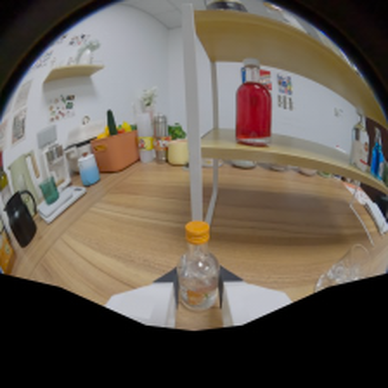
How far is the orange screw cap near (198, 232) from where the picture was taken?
about 95 mm
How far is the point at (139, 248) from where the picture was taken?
about 227 mm
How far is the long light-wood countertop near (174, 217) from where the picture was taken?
about 299 mm
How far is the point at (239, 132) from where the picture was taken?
about 136 mm
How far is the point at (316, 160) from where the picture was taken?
about 106 mm
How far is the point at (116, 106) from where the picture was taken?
about 878 mm
